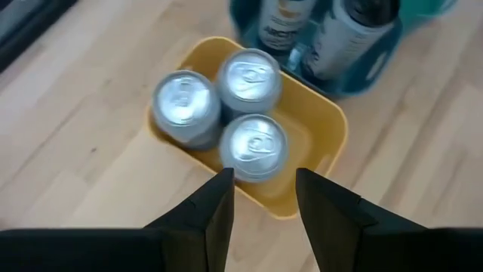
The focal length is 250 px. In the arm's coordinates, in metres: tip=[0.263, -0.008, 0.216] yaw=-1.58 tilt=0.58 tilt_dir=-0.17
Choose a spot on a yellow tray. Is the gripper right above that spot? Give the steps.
Yellow tray: at (331, 129)
Going straight down, the gripper lands at: (234, 189)
Error right in the image ≈ 0.116 m
Error up in the image ≈ 0.071 m
Image right, in the arm's axes = (cos(yaw), sin(yaw)) = (cos(-1.58), sin(-1.58)) = (-0.009, -1.000)
Image up, in the arm's axes = (-sin(yaw), cos(yaw)) = (1.000, -0.009)
Move = error right × image right + error up × image up = 0.116 × (-0.009, -1.000) + 0.071 × (1.000, -0.009) = (0.070, -0.117) m
Goal = tip + move = (0.263, -0.008) + (0.070, -0.117) = (0.333, -0.125) m
Distance to move = √(0.070² + (-0.117)²) = 0.136 m
Lined up (within 0.02 m)? 0.136 ≥ 0.02, so no
